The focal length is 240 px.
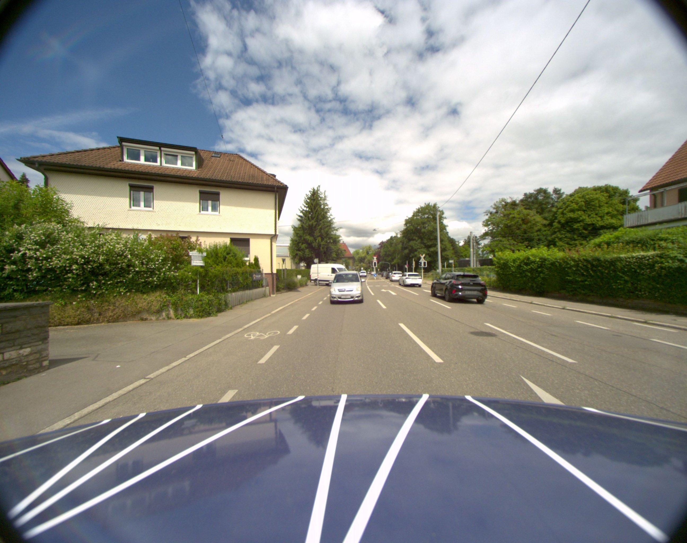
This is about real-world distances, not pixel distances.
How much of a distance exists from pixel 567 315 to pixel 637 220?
14.0 metres

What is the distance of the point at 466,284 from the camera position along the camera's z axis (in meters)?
10.9

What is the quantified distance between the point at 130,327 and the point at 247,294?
16.3 feet

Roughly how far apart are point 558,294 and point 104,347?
18269 millimetres

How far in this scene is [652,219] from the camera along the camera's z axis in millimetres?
15108

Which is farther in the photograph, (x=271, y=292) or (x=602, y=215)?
(x=602, y=215)

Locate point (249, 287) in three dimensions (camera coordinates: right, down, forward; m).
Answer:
(-4.86, 0.67, 12.29)

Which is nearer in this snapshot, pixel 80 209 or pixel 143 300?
pixel 143 300

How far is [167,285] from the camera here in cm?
790

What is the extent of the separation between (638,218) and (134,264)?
27307 millimetres

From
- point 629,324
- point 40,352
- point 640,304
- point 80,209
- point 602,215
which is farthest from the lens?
point 602,215

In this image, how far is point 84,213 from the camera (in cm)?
1276

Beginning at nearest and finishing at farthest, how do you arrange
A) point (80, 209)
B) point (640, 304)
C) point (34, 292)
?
point (34, 292), point (640, 304), point (80, 209)

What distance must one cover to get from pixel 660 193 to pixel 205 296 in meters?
28.7

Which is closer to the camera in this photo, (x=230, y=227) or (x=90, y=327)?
(x=90, y=327)

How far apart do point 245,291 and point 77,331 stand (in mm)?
5795

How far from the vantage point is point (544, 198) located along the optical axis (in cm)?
5646

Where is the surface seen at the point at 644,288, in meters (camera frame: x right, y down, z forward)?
(10.86, 0.51, 8.75)

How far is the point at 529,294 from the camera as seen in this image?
1482 cm

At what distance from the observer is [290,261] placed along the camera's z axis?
78512 millimetres

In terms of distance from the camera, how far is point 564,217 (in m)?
45.6

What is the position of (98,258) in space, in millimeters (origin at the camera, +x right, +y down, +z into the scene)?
(-7022, -460, 6892)

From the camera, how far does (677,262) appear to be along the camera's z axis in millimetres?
7754
